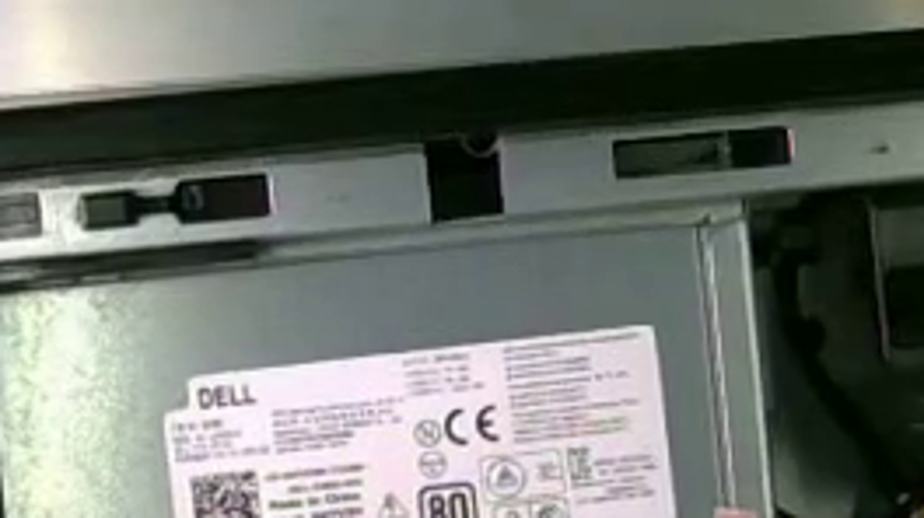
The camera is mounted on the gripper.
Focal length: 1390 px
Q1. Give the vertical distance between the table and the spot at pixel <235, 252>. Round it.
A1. roughly 16 centimeters

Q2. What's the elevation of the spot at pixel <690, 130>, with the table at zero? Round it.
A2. roughly 16 centimeters

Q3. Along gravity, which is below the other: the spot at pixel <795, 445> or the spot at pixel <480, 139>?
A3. the spot at pixel <795, 445>

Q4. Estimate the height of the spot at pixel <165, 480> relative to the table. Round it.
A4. roughly 15 centimeters

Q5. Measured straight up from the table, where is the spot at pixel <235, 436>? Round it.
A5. roughly 15 centimeters

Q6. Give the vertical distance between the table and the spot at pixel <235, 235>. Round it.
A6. roughly 16 centimeters

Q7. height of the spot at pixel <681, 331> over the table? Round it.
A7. roughly 15 centimeters

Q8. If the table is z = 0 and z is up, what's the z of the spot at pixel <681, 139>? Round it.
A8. roughly 16 centimeters

